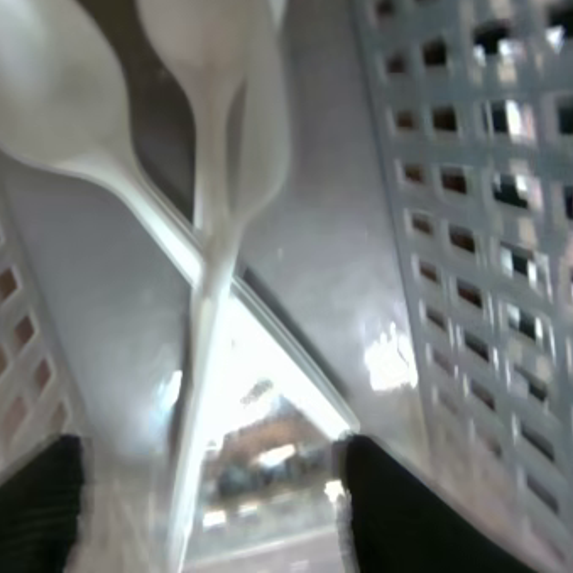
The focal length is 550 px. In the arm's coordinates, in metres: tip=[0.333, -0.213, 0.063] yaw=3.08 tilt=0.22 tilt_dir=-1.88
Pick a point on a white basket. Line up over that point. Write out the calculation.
White basket: at (474, 218)
Where the gripper would land: (190, 327)
Error right in the image ~ 0.059 m
Error up in the image ~ 0.038 m
Image right, in the arm's axes = (cos(yaw), sin(yaw)) = (cos(3.08), sin(3.08)) = (-0.998, 0.062)
Image up, in the arm's axes = (-sin(yaw), cos(yaw)) = (-0.062, -0.998)
Move = error right * image right + error up * image up = 0.059 * (-0.998, 0.062) + 0.038 * (-0.062, -0.998) = (-0.061, -0.034) m
Goal = tip + move = (0.333, -0.213) + (-0.061, -0.034) = (0.272, -0.247) m
Distance to move = sqrt((-0.061)**2 + (-0.034)**2) = 0.070 m
Lined up already (within 0.02 m)? 0.070 >= 0.02, so no
